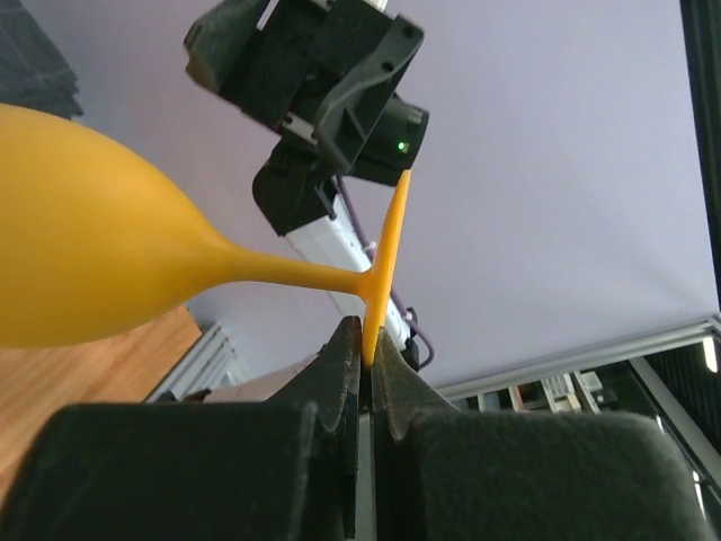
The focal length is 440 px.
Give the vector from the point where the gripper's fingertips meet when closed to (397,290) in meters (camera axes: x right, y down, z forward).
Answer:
(0.057, 0.011, 0.683)

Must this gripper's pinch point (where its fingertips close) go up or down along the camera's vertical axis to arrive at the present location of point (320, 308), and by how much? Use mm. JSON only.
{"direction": "down", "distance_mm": 49}

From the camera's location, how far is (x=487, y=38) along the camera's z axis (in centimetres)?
65.5

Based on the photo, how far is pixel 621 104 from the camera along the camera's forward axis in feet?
2.19

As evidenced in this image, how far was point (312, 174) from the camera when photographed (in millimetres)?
373

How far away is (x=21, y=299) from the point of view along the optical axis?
112mm

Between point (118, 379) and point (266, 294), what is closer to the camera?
point (118, 379)

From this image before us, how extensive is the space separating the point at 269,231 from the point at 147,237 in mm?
712

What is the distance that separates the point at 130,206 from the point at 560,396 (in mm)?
5240

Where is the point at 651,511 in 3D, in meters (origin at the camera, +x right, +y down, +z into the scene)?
(0.019, 0.016, 0.030)

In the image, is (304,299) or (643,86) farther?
(304,299)

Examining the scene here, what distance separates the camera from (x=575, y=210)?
0.74 m

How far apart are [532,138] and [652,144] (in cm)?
18.6

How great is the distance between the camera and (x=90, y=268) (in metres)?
0.12

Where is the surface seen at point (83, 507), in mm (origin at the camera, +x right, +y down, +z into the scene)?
(-19, 16, 29)

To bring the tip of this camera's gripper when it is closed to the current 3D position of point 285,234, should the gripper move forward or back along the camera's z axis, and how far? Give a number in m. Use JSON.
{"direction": "forward", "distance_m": 0.259}

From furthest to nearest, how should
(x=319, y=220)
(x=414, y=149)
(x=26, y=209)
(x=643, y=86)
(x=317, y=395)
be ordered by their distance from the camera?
(x=643, y=86)
(x=319, y=220)
(x=414, y=149)
(x=26, y=209)
(x=317, y=395)

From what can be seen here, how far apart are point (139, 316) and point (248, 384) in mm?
491

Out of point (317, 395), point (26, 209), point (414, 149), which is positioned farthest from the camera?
point (414, 149)

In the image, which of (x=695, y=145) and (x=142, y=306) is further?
(x=695, y=145)

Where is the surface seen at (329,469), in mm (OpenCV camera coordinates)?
(-4, 23, 51)

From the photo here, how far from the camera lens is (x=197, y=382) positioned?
82.6 cm

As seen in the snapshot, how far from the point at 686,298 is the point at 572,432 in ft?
3.04

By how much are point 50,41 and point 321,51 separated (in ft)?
2.23

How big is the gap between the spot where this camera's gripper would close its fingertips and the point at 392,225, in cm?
3.6

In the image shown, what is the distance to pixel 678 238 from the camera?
0.74 meters

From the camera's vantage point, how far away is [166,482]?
0.03m
